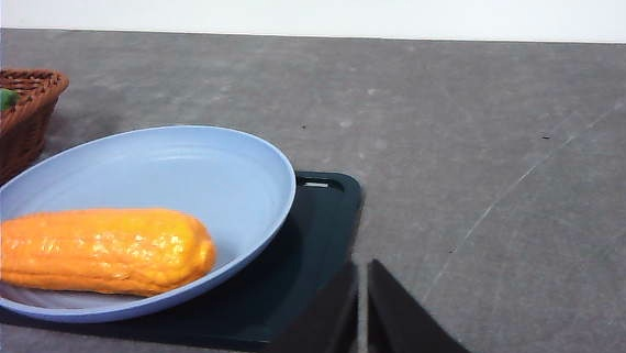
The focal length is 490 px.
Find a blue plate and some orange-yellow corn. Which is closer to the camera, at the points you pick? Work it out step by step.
Blue plate: at (198, 169), depth ≈ 38.6 cm
Orange-yellow corn: at (104, 251), depth ≈ 26.1 cm
Depths: 26.1 < 38.6
Closer to the camera: orange-yellow corn
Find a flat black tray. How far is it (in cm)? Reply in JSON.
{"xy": [306, 244], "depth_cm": 32.6}
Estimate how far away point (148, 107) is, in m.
0.52
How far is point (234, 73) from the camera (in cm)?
60.6
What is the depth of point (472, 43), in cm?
70.3
